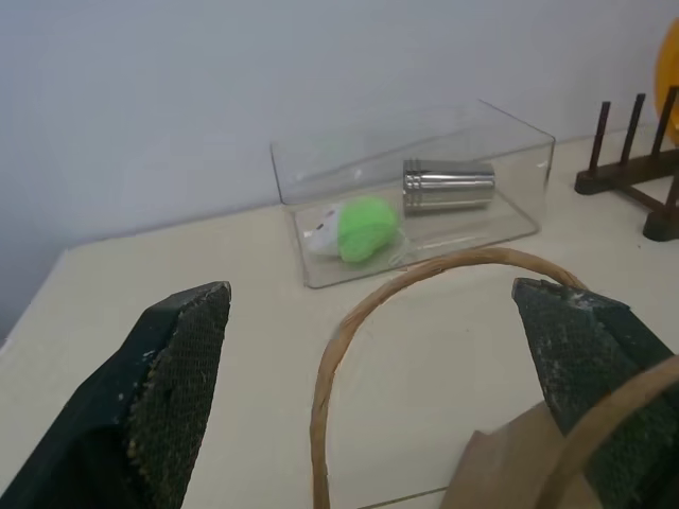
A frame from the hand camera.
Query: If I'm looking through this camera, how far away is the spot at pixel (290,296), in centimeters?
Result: ~39.7 centimeters.
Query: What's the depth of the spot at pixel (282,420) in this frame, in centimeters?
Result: ~28.7 centimeters.
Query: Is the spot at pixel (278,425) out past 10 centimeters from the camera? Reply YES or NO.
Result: YES.
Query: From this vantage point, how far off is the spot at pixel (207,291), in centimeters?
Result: ~9.2 centimeters.
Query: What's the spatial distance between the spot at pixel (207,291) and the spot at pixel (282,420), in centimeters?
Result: ~22.2 centimeters.
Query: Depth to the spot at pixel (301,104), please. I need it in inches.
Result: ~19.4 inches.
